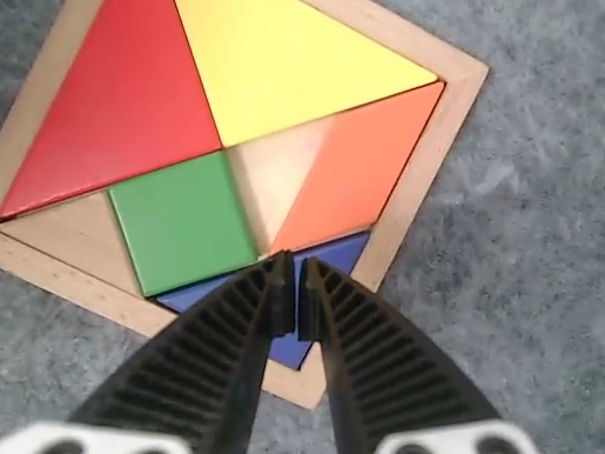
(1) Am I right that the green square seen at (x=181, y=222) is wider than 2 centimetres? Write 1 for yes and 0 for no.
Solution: 1
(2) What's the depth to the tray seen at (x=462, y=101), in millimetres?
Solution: 172 millimetres
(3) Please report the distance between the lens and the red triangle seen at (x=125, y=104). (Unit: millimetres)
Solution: 166 millimetres
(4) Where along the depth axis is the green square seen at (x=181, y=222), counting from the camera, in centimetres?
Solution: 16.7 centimetres
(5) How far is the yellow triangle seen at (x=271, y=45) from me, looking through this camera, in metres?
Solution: 0.165 metres
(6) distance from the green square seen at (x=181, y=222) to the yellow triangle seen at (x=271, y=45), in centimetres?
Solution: 6.2 centimetres
